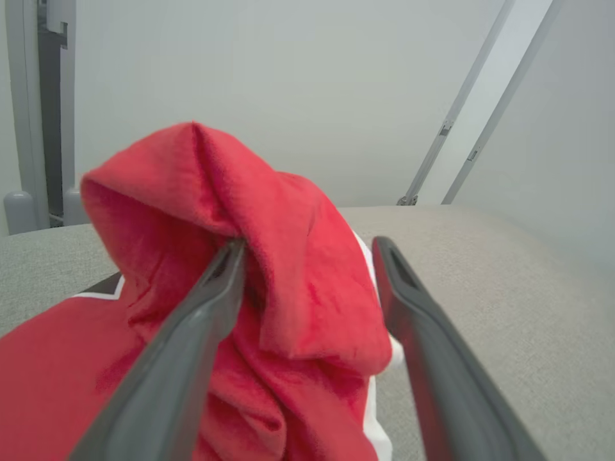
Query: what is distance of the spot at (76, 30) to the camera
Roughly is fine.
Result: 41 cm
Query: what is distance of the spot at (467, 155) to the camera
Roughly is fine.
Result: 108 cm
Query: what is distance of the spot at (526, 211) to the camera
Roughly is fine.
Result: 93 cm
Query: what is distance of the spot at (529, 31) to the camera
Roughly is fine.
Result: 87 cm
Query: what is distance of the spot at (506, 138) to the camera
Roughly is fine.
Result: 96 cm
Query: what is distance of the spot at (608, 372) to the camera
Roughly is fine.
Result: 33 cm
